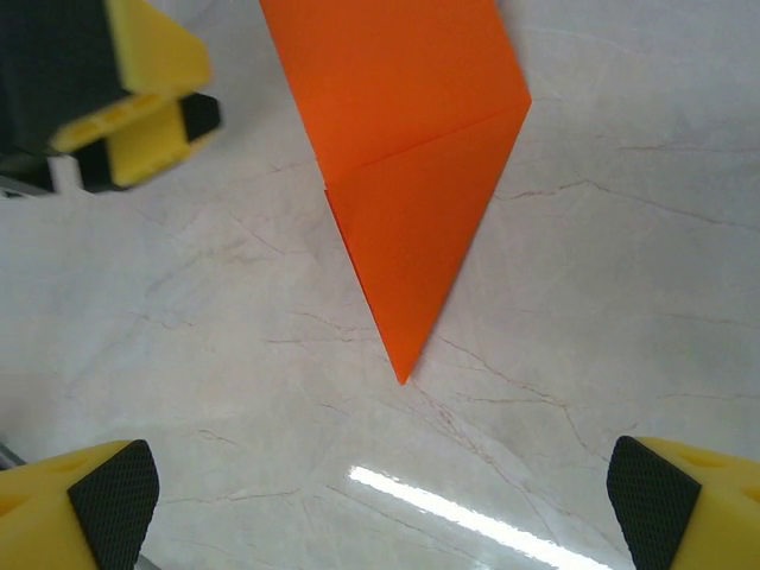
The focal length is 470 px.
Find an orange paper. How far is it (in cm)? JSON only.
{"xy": [412, 97], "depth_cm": 19.7}
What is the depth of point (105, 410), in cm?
34.5
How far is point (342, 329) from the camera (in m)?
0.235
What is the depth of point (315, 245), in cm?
25.1
